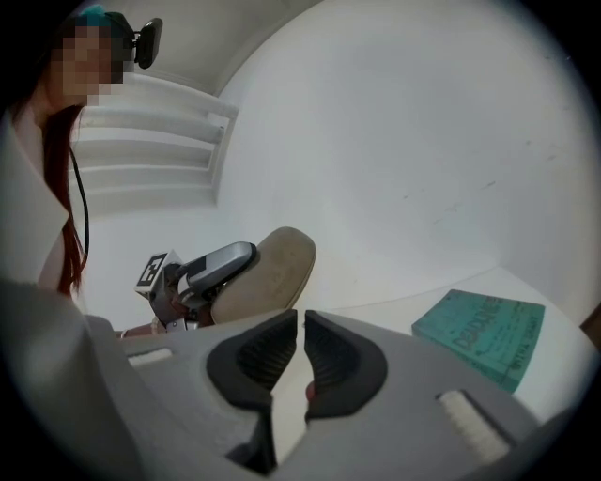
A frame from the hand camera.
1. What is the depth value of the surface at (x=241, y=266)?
The surface at (x=241, y=266) sits about 141mm away.
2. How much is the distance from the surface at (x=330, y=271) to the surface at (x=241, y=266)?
About 459mm apart.
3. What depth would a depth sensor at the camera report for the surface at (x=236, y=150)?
780mm.
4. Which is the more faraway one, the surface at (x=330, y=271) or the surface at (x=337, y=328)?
It would be the surface at (x=330, y=271).
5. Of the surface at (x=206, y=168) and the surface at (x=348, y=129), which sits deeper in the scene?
The surface at (x=206, y=168) is deeper.
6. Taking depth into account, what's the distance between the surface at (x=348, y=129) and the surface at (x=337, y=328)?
approx 578mm
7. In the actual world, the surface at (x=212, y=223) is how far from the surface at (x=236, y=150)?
My estimate is 542mm.
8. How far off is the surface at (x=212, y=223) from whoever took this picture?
Looks like 962mm.
